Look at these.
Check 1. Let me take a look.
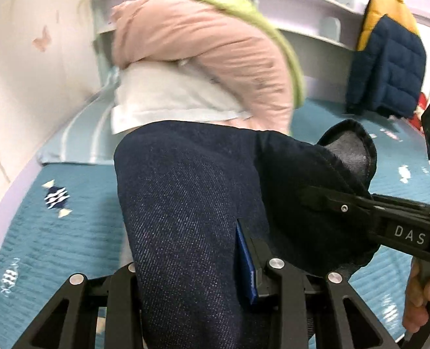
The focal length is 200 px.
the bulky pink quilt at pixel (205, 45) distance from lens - 406 millimeters
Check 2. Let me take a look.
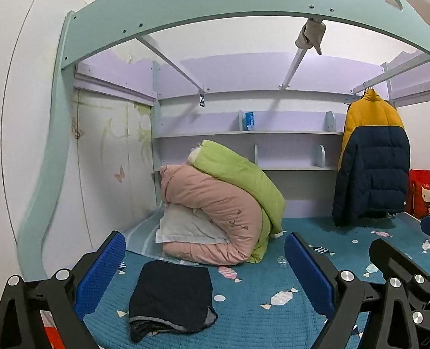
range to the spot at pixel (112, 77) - 892 millimeters
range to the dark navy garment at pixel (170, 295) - 566 millimeters
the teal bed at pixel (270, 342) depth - 423 millimeters
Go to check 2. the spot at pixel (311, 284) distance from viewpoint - 79 millimeters
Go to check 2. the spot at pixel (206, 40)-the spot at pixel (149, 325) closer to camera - the spot at pixel (149, 325)
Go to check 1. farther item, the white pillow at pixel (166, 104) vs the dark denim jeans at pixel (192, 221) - the white pillow
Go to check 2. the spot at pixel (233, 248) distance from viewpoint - 848 millimeters
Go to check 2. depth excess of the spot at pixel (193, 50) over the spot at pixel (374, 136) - 445 millimeters
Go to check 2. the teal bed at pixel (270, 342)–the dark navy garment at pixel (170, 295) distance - 360 millimeters
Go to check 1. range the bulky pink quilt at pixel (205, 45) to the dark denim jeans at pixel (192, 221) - 451 millimeters
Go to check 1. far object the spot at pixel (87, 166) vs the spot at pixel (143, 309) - the spot at pixel (87, 166)
